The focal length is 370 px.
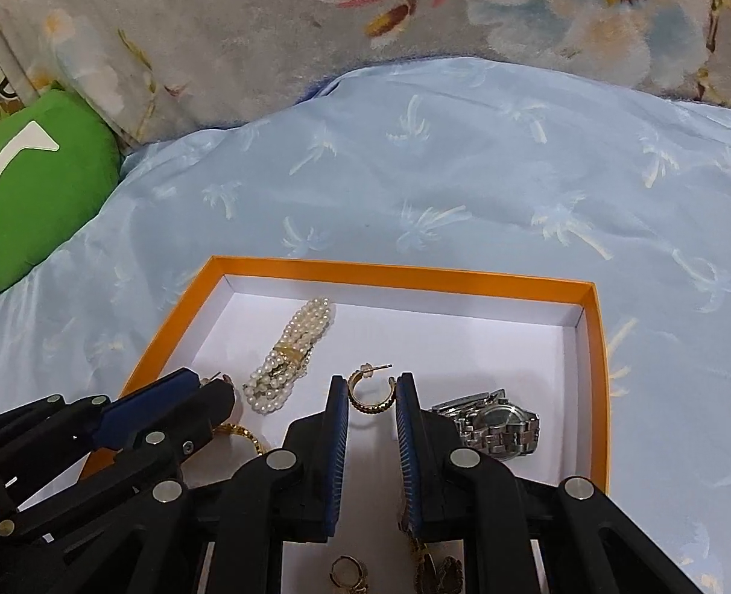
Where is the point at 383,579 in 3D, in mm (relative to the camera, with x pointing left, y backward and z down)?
(-6, -110, 106)

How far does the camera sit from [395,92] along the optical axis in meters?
0.27

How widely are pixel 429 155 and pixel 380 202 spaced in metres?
0.05

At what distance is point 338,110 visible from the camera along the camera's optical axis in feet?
0.99

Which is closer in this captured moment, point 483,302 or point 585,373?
point 585,373

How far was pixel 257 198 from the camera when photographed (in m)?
0.28

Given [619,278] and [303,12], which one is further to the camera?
[303,12]

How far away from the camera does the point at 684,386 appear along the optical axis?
0.12m

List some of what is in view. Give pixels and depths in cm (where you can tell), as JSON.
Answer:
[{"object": "orange box", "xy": [599, 373], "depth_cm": 12.0}, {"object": "pearl bracelet", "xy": [289, 355]}]

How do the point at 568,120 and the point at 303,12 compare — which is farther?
the point at 303,12

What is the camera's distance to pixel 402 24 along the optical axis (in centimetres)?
26.2

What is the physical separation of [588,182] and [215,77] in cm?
37.7

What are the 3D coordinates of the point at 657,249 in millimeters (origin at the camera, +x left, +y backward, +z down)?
(-174, -172, -28)

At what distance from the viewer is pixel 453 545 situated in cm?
10.7

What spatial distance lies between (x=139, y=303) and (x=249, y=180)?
0.14m

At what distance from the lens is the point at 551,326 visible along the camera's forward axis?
6.55 inches

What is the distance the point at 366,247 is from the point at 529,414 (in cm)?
14.3

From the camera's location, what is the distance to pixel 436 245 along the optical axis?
0.22 meters
